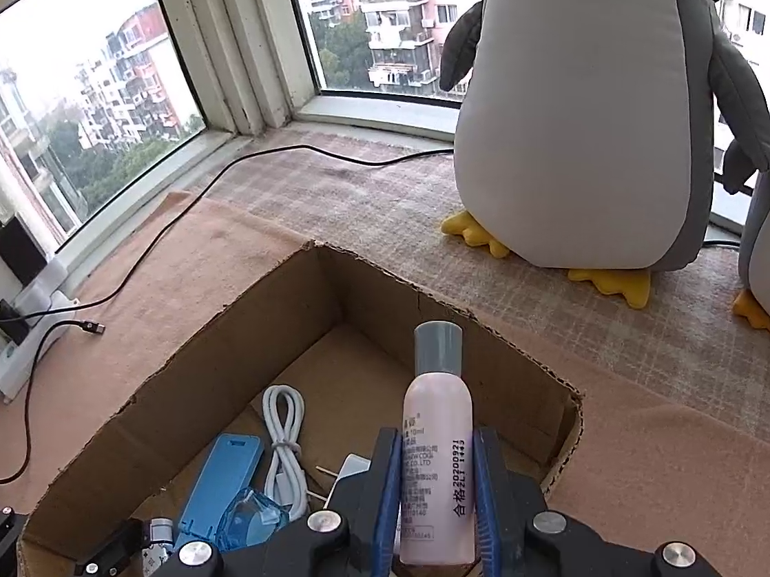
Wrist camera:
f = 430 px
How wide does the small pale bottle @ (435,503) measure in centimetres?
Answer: ~1.8 cm
